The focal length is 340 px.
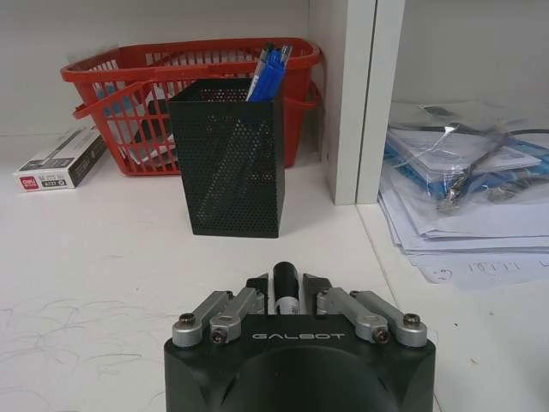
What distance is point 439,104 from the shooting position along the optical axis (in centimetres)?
49.8

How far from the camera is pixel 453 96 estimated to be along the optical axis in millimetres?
496

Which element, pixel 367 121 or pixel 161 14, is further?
pixel 161 14

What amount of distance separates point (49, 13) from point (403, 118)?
0.46 m

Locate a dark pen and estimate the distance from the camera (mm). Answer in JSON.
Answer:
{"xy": [285, 287], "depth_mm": 208}

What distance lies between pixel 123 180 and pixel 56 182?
0.222ft

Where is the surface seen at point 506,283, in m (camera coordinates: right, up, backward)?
(0.156, -0.049, -0.221)

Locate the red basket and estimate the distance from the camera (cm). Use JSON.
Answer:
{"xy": [112, 81], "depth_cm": 29.6}

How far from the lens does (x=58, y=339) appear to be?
0.20 m

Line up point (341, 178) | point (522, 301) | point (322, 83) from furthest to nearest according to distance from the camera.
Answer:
point (322, 83) → point (341, 178) → point (522, 301)

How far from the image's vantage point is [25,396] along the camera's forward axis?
0.568 feet

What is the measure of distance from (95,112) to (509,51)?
533mm

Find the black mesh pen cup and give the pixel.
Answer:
(232,156)

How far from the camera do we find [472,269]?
0.760 ft

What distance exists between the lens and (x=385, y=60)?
238 millimetres

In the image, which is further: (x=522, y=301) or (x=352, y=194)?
(x=352, y=194)

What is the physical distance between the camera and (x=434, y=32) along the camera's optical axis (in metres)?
0.45

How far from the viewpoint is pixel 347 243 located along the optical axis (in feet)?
0.86

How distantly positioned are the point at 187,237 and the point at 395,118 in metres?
0.28

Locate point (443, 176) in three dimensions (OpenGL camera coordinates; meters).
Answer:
(0.142, 0.027, -0.275)
